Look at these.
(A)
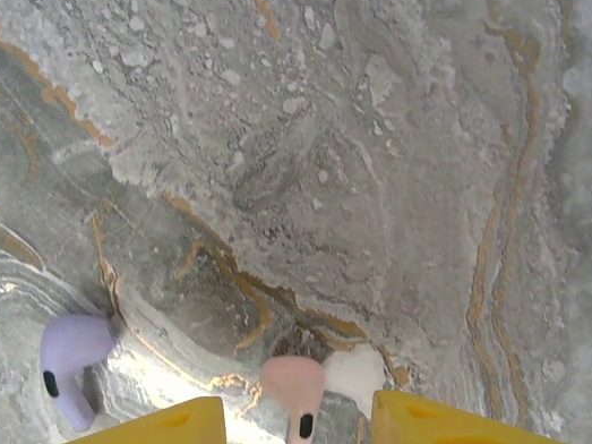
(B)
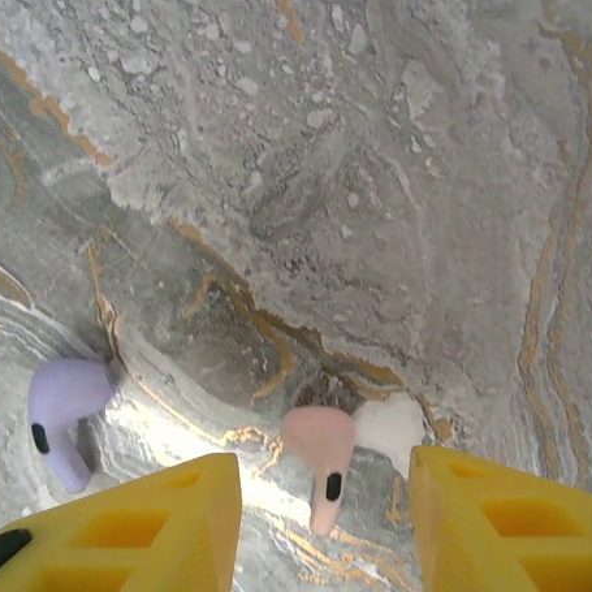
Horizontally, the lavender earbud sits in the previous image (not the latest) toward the left.
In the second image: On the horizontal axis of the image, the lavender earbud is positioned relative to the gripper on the left.
